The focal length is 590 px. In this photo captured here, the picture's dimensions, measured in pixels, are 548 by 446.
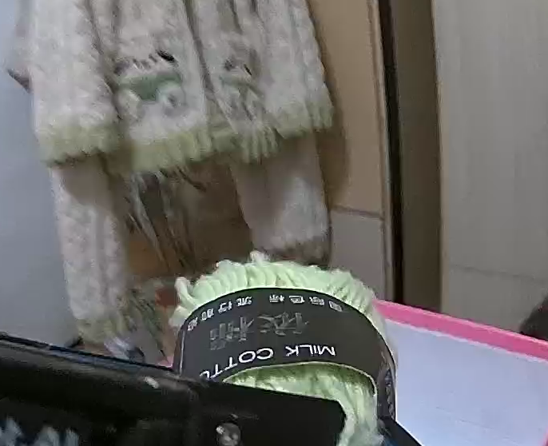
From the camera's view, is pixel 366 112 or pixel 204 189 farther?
pixel 204 189

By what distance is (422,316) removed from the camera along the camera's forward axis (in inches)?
13.69

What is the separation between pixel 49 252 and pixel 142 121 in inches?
29.95

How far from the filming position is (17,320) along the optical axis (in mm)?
1503

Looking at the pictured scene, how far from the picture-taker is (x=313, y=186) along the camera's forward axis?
4.197 ft

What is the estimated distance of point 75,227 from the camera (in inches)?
39.19

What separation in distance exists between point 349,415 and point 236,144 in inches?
38.45

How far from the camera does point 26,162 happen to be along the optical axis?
1.465m

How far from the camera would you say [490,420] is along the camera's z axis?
33.3cm

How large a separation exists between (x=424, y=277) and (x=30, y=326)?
1.048m

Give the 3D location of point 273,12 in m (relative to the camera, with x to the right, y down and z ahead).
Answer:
(0.000, -0.396, 1.072)

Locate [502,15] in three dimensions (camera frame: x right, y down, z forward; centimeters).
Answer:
(36.1, -33.9, 86.6)

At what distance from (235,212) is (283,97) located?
1.285ft

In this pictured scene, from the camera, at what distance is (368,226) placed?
127.4 cm

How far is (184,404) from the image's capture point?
7.0cm

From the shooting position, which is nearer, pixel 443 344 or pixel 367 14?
pixel 443 344

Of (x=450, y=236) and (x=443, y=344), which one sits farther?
(x=450, y=236)

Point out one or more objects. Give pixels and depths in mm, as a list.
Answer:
- cardigan (166, 46): 949 mm
